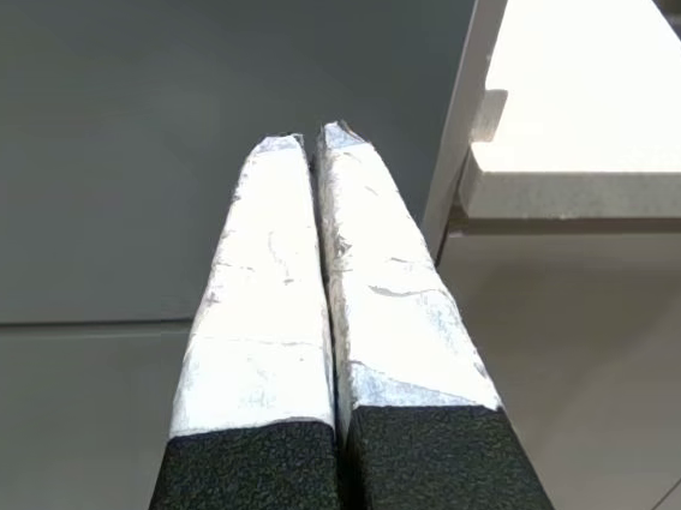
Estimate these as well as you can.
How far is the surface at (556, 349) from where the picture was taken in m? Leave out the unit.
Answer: 0.654
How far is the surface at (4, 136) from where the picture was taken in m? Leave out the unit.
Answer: 0.313
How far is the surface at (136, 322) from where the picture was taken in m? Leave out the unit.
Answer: 0.428
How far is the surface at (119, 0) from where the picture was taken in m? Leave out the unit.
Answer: 0.272
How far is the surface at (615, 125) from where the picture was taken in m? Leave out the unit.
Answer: 0.504
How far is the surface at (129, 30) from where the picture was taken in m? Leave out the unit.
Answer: 0.283
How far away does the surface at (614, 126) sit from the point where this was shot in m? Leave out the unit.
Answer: 0.504
